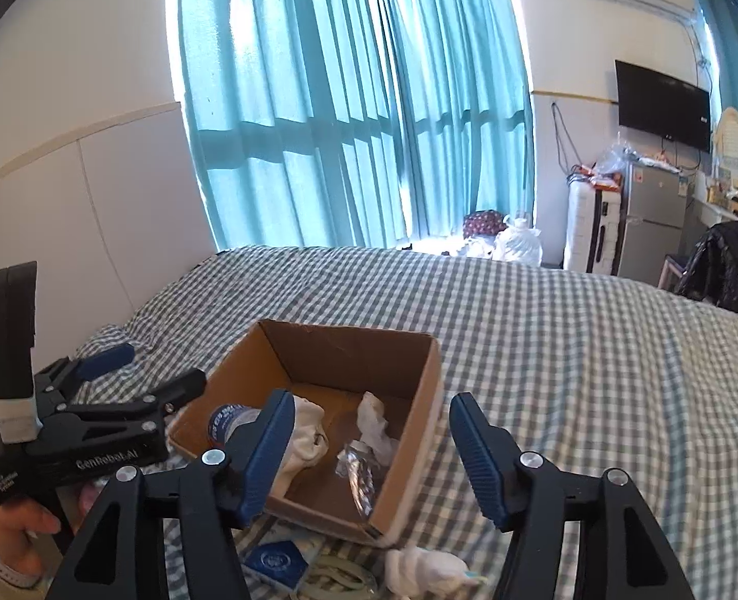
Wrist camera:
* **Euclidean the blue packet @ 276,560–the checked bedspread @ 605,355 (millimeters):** 425
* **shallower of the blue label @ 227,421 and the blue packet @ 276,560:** blue packet
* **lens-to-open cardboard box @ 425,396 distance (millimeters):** 250
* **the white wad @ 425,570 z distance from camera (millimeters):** 166
